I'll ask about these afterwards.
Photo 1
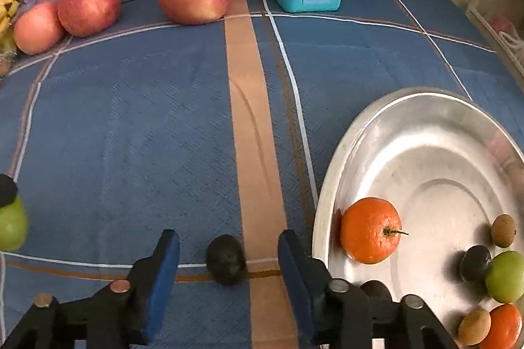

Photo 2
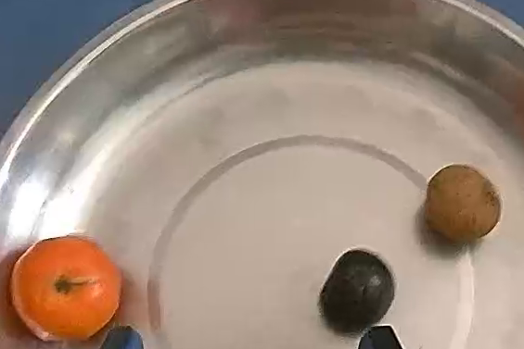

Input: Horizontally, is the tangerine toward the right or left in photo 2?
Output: Left
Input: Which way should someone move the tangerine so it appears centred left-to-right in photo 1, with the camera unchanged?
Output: Left
